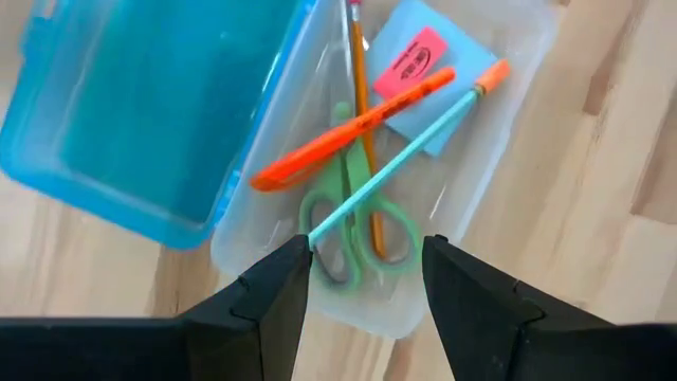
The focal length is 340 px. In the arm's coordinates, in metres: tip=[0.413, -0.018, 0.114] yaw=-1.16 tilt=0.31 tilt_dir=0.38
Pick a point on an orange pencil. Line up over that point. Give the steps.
Orange pencil: at (360, 95)
Spot straight below the gripper: (356, 216)
Error right in the image: about 0.003 m
Error up in the image: about 0.075 m
Image right, in the arm's axes = (cos(yaw), sin(yaw)) = (cos(-1.16), sin(-1.16)) = (0.399, -0.917)
Image up, in the arm's axes = (-sin(yaw), cos(yaw)) = (0.917, 0.399)
Move = error right * image right + error up * image up = 0.003 * (0.399, -0.917) + 0.075 * (0.917, 0.399) = (0.070, 0.027) m
Target = tip + move = (0.413, -0.018) + (0.070, 0.027) = (0.483, 0.009) m
Distance to move = sqrt(0.070^2 + 0.027^2) = 0.075 m
Already lined up (within 0.02 m)? 0.075 >= 0.02, so no
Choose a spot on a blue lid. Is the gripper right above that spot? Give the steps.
Blue lid: at (148, 106)
Spot straight below the gripper: (356, 216)
Error right in the image: about -0.134 m
Error up in the image: about 0.073 m
Image right, in the arm's axes = (cos(yaw), sin(yaw)) = (cos(-1.16), sin(-1.16)) = (0.399, -0.917)
Image up, in the arm's axes = (-sin(yaw), cos(yaw)) = (0.917, 0.399)
Move = error right * image right + error up * image up = -0.134 * (0.399, -0.917) + 0.073 * (0.917, 0.399) = (0.013, 0.152) m
Target = tip + move = (0.413, -0.018) + (0.013, 0.152) = (0.426, 0.134) m
Distance to move = sqrt(0.013^2 + 0.152^2) = 0.153 m
Lined up (within 0.02 m)? 0.153 >= 0.02, so no
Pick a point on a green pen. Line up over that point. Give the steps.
Green pen: at (407, 153)
Spot straight below the gripper: (356, 216)
Error right in the image: about 0.031 m
Error up in the image: about 0.039 m
Image right, in the arm's axes = (cos(yaw), sin(yaw)) = (cos(-1.16), sin(-1.16)) = (0.399, -0.917)
Image up, in the arm's axes = (-sin(yaw), cos(yaw)) = (0.917, 0.399)
Move = error right * image right + error up * image up = 0.031 * (0.399, -0.917) + 0.039 * (0.917, 0.399) = (0.048, -0.013) m
Target = tip + move = (0.413, -0.018) + (0.048, -0.013) = (0.461, -0.031) m
Distance to move = sqrt(0.048^2 + (-0.013)^2) = 0.050 m
Already lined up (within 0.02 m)? 0.050 >= 0.02, so no
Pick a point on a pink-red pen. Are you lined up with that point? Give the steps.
Pink-red pen: at (349, 133)
Spot straight below the gripper: (356, 216)
Error right in the image: about -0.004 m
Error up in the image: about 0.050 m
Image right, in the arm's axes = (cos(yaw), sin(yaw)) = (cos(-1.16), sin(-1.16)) = (0.399, -0.917)
Image up, in the arm's axes = (-sin(yaw), cos(yaw)) = (0.917, 0.399)
Move = error right * image right + error up * image up = -0.004 * (0.399, -0.917) + 0.050 * (0.917, 0.399) = (0.044, 0.024) m
Target = tip + move = (0.413, -0.018) + (0.044, 0.024) = (0.457, 0.006) m
Distance to move = sqrt(0.044^2 + 0.024^2) = 0.050 m
Lined up (within 0.02 m)? 0.050 >= 0.02, so no
